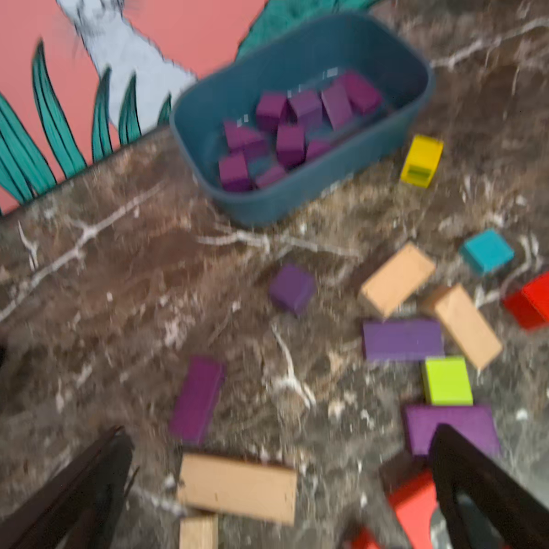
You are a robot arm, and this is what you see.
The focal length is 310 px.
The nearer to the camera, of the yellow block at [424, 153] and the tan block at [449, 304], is the tan block.
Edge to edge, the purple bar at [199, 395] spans 0.031 m.
